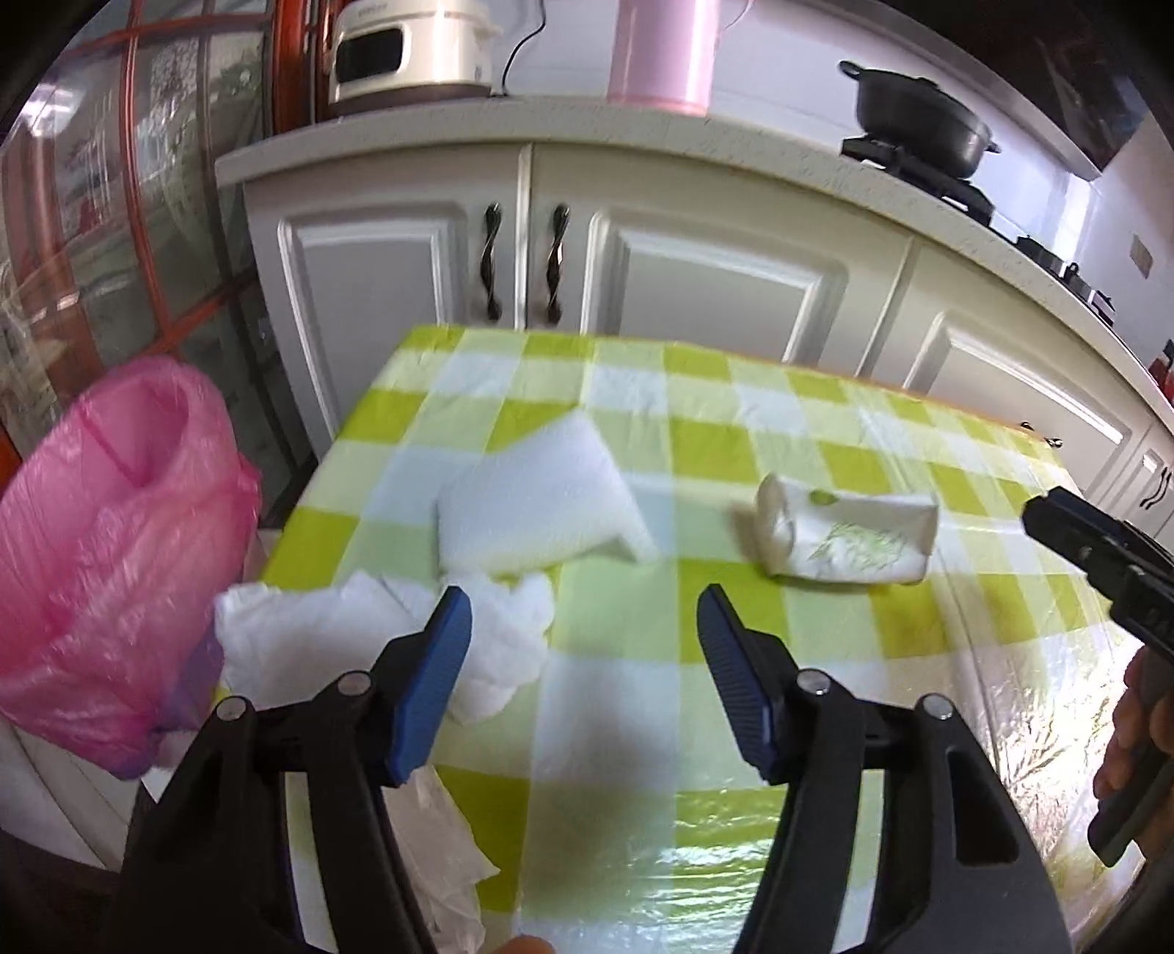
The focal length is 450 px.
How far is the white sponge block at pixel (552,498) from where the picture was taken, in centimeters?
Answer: 18.5 centimeters from the camera.
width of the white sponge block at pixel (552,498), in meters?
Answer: Probably around 0.060 meters.
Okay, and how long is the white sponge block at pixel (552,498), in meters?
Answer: I'd put the white sponge block at pixel (552,498) at 0.089 meters.
